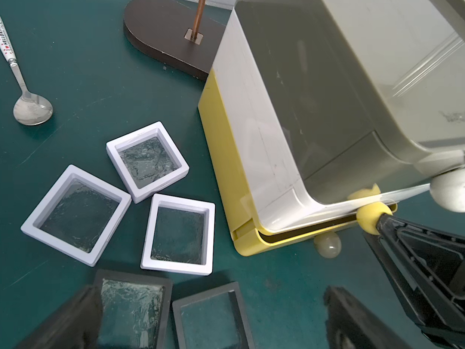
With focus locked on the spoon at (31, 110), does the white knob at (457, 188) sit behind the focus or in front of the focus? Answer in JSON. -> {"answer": "in front of the focus"}
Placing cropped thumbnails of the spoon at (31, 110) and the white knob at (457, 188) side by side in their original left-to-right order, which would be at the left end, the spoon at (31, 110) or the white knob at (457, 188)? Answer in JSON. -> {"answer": "the spoon"}
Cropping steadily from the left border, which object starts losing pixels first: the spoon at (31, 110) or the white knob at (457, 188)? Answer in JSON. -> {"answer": "the spoon"}
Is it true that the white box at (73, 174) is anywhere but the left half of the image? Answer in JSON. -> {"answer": "no"}
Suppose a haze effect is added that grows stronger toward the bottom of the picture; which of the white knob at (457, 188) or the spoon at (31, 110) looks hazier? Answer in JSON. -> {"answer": "the white knob"}
